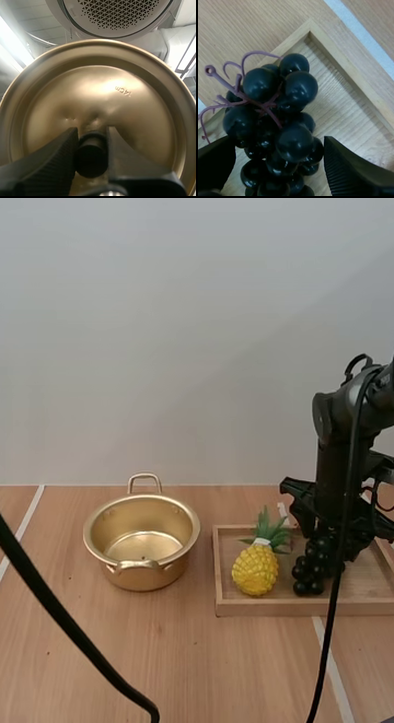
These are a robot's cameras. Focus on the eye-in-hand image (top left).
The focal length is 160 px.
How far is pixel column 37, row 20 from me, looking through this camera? 1.97 metres
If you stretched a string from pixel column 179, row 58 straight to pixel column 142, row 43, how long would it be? 0.60 metres
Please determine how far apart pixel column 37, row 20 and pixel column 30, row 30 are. 0.18 metres
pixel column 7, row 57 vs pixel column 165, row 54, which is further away Pixel column 165, row 54
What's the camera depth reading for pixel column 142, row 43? 1.90 metres
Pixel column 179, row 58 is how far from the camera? 2.05 metres
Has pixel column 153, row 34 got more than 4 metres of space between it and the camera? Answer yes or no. No
